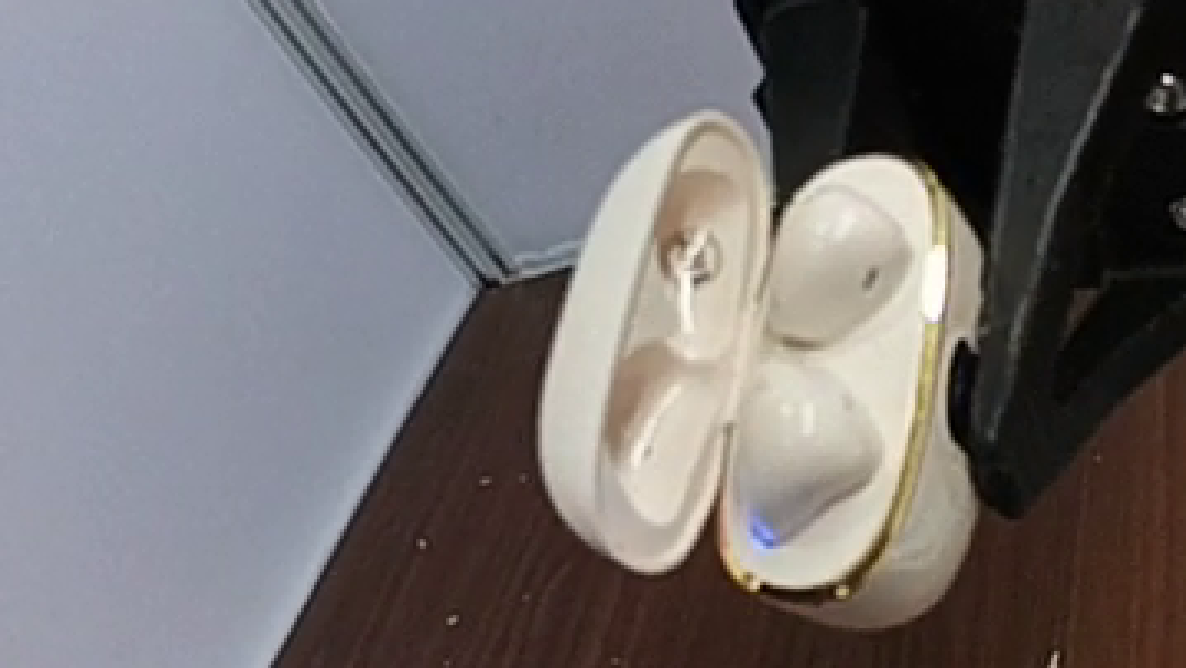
**For a person standing where the camera is and facing the same way, which hand, right or left, is farther from the white earbud @ <844, 259>?**
left

**Which of the white earbud @ <844, 259> or the white charging case @ <665, 335> would need the larger backdrop to be photographed in full?**
the white charging case

**If the picture stays fixed, which way must the frame move to put the white earbud @ <844, 259> in the centre, right or left?**
right

**After setting the jaws for the white earbud @ <844, 259> and then reaching for the white charging case @ <665, 335>, is the jaw gap too narrow or too wide?**
too narrow

